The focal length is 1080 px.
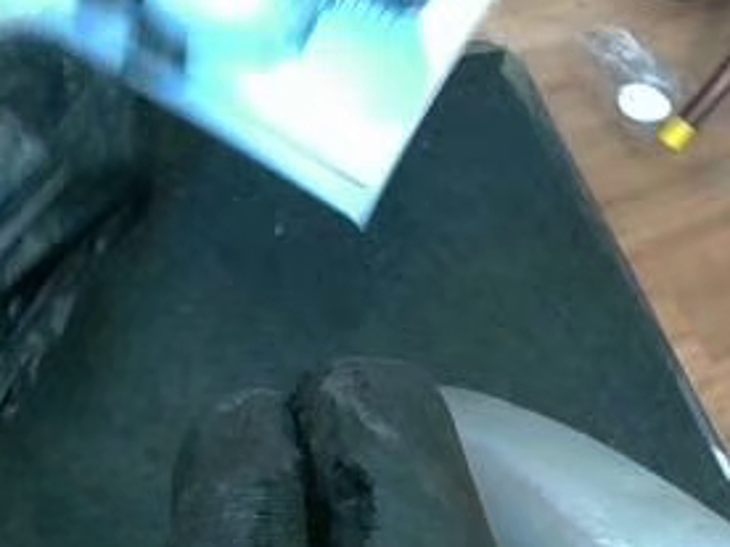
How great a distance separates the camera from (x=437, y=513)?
0.238ft

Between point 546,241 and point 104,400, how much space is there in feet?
1.361

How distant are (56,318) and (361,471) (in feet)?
1.908

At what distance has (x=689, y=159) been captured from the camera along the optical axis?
105.4 centimetres

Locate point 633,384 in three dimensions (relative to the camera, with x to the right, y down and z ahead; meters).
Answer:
(0.221, 0.091, 0.918)

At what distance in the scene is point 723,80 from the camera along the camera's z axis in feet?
3.396

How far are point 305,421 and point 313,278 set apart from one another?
0.746m

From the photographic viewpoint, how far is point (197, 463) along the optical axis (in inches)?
3.26

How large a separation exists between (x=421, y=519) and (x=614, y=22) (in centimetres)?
108.4

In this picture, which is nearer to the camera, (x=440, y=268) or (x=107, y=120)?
(x=107, y=120)

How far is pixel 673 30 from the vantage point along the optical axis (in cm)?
112.1

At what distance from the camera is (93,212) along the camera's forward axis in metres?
0.641

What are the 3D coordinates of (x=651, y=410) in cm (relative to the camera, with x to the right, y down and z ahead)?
(23.5, 11.3, 91.5)

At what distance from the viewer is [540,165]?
97.2cm

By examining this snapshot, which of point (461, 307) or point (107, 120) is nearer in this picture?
point (107, 120)

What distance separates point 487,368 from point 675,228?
263mm

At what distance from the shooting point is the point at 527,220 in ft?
3.089

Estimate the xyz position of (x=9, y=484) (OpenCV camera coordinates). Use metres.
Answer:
(-0.227, 0.136, 0.672)

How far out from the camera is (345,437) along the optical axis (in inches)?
3.07

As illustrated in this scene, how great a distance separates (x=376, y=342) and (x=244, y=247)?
12.5 centimetres
